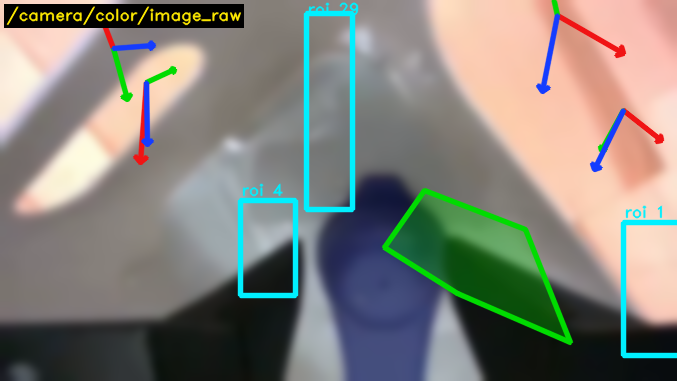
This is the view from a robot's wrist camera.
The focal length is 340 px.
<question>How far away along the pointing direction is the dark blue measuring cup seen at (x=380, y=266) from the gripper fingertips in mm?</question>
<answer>7</answer>
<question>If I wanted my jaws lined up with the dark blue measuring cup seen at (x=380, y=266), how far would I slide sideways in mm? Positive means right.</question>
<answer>3</answer>
